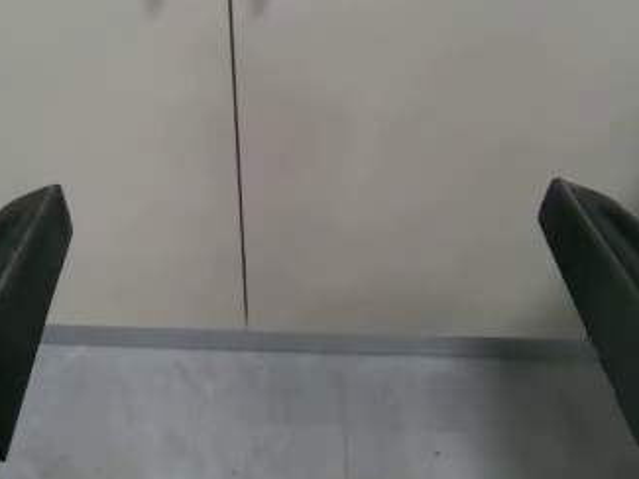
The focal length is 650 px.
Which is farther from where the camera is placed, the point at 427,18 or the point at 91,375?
the point at 91,375

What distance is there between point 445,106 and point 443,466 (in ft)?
1.437

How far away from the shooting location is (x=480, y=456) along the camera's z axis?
2.561ft

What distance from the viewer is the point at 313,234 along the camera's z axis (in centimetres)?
65.4

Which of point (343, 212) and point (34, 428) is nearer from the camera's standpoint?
point (343, 212)

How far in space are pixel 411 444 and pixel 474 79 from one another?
45.2 centimetres

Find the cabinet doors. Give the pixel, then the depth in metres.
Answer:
(225, 67), 0.519 metres

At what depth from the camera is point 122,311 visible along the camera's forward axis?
0.730 metres

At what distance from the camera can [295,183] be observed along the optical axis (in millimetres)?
608

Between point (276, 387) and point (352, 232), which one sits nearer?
point (352, 232)

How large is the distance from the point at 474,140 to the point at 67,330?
564mm

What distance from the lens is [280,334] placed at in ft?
2.726

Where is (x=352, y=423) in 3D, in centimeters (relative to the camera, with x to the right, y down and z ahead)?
(3.8, 22.6, 79.4)

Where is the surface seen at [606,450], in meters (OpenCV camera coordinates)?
(0.343, 0.255, 0.800)

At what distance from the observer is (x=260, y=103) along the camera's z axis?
21.44 inches

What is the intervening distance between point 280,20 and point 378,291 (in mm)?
337

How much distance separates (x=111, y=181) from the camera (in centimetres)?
59.7

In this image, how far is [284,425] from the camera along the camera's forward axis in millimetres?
787
